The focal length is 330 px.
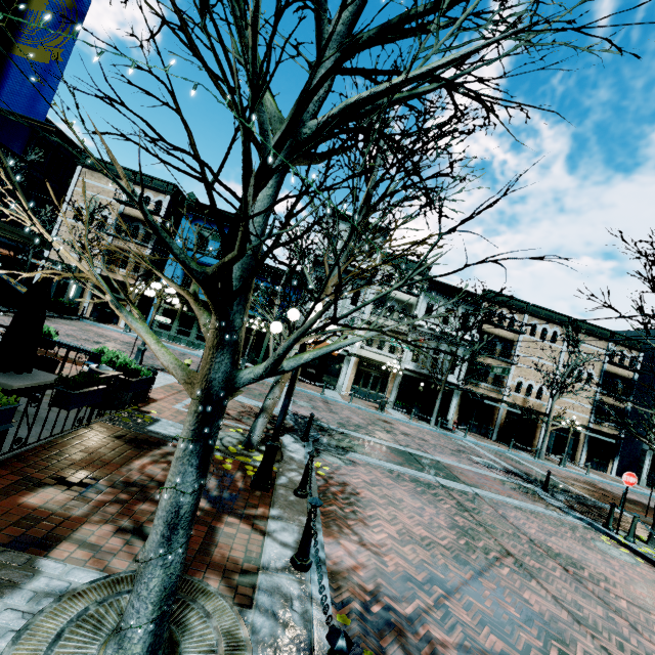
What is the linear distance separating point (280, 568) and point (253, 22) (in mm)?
5480

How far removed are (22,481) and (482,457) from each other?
18.9 m

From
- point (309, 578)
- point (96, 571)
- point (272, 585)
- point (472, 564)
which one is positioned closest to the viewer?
point (96, 571)

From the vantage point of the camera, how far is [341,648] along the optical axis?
7.68 feet

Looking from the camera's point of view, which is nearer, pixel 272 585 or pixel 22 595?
pixel 22 595

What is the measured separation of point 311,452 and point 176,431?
346 centimetres

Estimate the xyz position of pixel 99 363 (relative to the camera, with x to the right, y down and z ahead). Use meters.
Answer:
(-5.35, 0.85, 7.69)

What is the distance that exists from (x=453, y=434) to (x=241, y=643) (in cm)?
2220

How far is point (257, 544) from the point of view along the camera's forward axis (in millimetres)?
4516

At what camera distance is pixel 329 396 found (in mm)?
22062

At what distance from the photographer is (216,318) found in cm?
265

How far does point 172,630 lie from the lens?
2926mm

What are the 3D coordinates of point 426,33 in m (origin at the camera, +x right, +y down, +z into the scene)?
(1.08, -3.21, 3.57)

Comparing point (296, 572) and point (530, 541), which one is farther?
point (530, 541)

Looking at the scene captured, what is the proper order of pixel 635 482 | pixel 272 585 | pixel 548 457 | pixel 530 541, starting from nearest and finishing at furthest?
1. pixel 272 585
2. pixel 530 541
3. pixel 635 482
4. pixel 548 457

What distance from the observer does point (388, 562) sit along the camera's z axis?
17.3 ft

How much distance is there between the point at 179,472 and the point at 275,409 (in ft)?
36.8

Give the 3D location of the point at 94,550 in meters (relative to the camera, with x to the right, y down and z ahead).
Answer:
(-2.56, 2.45, 3.60)

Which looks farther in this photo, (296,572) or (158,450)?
(158,450)

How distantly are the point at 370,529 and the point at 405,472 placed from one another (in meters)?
4.77

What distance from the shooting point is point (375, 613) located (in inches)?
161

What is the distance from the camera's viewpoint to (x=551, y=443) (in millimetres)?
27859

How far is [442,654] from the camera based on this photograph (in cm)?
379
